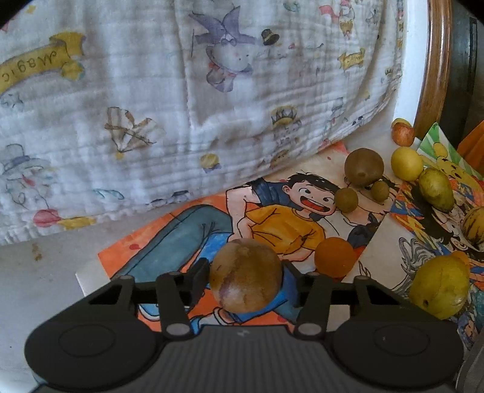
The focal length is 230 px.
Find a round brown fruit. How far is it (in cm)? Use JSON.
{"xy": [246, 277], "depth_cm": 12.1}
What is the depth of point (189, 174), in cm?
16.2
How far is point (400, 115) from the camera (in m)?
0.49
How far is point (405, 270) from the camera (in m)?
0.16
